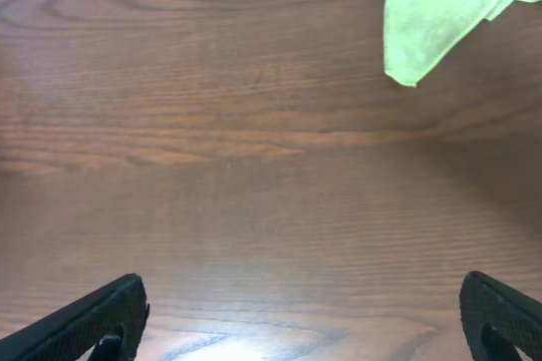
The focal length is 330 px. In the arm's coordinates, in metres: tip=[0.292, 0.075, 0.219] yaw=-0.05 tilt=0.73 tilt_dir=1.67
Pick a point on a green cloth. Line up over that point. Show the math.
Green cloth: pixel (427, 24)
Going straight down, the gripper lands at: (331, 284)
Gap right in the image ≈ 0.113 m
Gap up in the image ≈ 0.272 m
Image right, in the arm's axes = (cos(yaw), sin(yaw)) = (cos(-0.05), sin(-0.05)) = (0.999, -0.050)
Image up, in the arm's axes = (-sin(yaw), cos(yaw)) = (0.050, 0.999)
Move = gap right × image right + gap up × image up = 0.113 × (0.999, -0.050) + 0.272 × (0.050, 0.999) = (0.126, 0.266) m
New position = tip + move = (0.292, 0.075) + (0.126, 0.266) = (0.418, 0.341) m
Length of the move = √(0.126² + 0.266²) = 0.294 m
Already lined up (within 0.02 m)? 0.294 ≥ 0.02, so no
